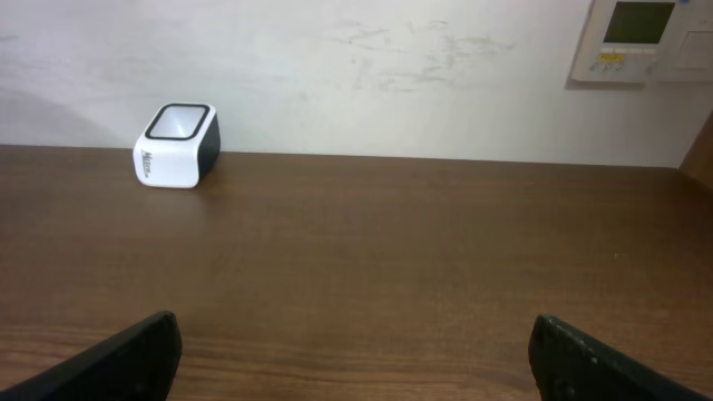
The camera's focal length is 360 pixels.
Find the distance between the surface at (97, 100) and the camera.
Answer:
594 mm.
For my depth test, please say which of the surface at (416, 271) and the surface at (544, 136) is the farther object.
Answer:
That's the surface at (544, 136).
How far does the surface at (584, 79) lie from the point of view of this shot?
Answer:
562 mm from the camera.
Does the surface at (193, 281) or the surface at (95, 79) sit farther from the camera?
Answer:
The farther one is the surface at (95, 79).
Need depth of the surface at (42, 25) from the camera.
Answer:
Estimated at 539 mm.
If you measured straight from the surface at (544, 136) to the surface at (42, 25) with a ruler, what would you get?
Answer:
Estimated: 810 mm.
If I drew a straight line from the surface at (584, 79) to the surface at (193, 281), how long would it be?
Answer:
roughly 620 mm
